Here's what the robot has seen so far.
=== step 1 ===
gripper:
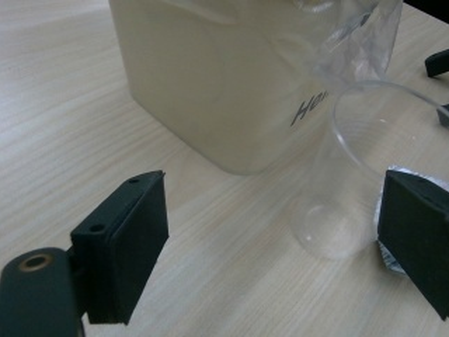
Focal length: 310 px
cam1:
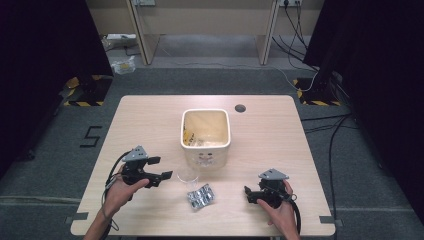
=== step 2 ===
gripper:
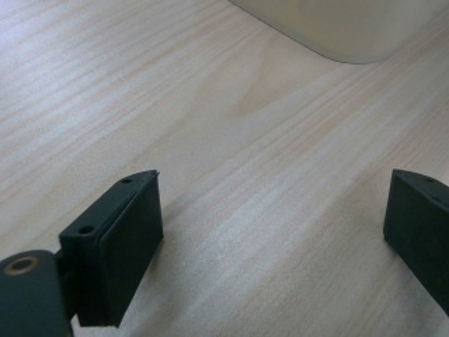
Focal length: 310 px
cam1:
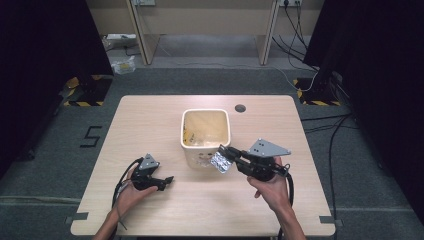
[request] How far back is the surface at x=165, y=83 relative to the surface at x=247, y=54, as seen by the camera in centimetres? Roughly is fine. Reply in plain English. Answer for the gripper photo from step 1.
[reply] Measured from the camera, the surface at x=165, y=83 sits behind the surface at x=247, y=54 by 6 centimeters.
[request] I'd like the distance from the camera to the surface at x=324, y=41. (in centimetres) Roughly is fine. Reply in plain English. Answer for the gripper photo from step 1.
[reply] Measured from the camera, the surface at x=324, y=41 is 14 centimeters away.
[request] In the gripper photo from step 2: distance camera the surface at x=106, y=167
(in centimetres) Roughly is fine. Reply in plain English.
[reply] The depth at the surface at x=106, y=167 is 12 centimeters.
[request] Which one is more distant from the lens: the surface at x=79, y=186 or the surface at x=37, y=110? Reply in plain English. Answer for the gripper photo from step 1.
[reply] For the surface at x=79, y=186 versus the surface at x=37, y=110, the deeper object is the surface at x=37, y=110.
